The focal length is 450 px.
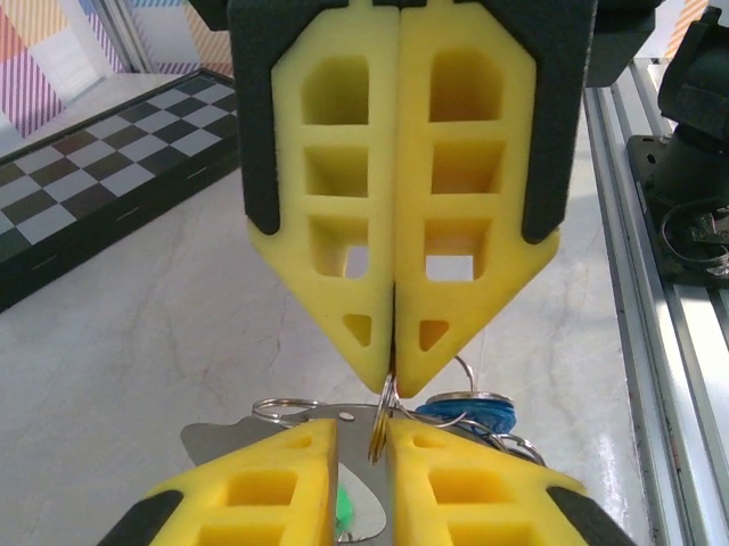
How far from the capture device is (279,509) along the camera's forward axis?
0.200 feet

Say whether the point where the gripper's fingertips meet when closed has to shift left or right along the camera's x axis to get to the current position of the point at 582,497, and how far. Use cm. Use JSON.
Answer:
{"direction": "right", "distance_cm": 3.1}

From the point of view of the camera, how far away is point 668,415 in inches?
10.63

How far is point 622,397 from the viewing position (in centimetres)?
28.0

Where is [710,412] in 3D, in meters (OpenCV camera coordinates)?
(0.213, 0.083, 0.267)

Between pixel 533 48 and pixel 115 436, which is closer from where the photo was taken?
pixel 533 48

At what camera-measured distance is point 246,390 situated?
12.03 inches

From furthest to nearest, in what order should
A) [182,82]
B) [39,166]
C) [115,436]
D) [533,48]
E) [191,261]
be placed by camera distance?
[182,82], [39,166], [191,261], [115,436], [533,48]

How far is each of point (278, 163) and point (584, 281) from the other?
0.331 metres

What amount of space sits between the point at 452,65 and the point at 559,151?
0.021 m

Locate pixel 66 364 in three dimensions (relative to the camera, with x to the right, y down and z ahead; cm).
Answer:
(-21.9, 6.8, 33.3)

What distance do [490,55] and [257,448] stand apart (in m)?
0.073

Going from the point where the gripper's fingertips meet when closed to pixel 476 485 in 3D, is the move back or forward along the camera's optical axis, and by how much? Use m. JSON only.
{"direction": "back", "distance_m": 0.020}

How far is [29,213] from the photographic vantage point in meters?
0.403

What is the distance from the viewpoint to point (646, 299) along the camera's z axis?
1.073ft

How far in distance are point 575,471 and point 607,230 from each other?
0.220 m

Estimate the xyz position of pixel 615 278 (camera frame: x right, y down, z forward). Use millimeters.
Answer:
(202, 3, 348)

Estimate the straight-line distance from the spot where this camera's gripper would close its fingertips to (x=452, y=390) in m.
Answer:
0.213

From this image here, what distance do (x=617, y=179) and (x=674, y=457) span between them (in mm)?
271

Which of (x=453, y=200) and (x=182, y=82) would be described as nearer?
(x=453, y=200)

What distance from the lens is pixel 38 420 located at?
0.303 meters

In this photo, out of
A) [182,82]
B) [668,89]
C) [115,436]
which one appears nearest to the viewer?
[115,436]

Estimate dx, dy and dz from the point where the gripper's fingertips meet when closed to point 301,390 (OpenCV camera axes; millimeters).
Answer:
(-39, 44, 210)

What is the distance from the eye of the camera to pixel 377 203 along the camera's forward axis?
0.072 m

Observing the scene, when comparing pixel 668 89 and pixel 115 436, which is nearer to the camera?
pixel 115 436

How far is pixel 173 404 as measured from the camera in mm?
303

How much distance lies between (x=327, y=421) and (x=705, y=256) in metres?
0.367
